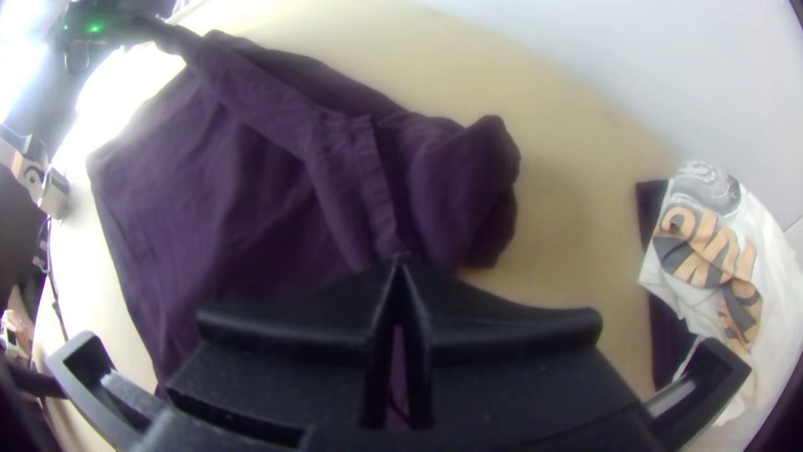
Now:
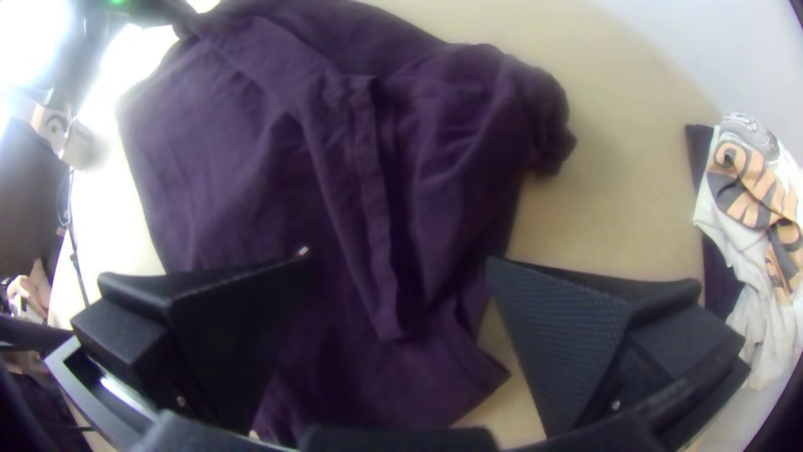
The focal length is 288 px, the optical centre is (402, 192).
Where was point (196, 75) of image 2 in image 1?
[161, 144]
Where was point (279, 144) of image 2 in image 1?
[231, 237]
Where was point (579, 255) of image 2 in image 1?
hidden
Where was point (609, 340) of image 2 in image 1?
on the gripper
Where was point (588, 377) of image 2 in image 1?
on the gripper
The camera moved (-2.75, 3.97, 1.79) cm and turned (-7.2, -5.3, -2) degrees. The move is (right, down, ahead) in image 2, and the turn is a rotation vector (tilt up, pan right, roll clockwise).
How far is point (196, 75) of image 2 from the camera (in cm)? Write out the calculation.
In image 1: (161, 144)
Lens distortion: too large to triangulate
Depth by eye ≈ 26.7 cm
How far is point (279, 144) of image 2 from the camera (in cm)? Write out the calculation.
In image 1: (231, 237)
Lens distortion: too large to triangulate
Depth by eye ≈ 19.0 cm
